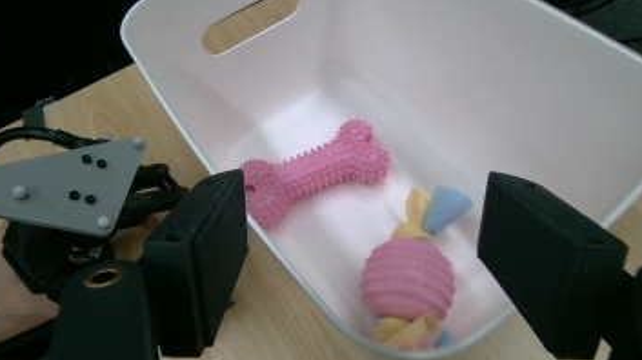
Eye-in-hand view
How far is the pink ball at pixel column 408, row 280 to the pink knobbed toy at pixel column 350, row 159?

11.4 centimetres

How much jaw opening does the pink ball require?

5.4 centimetres

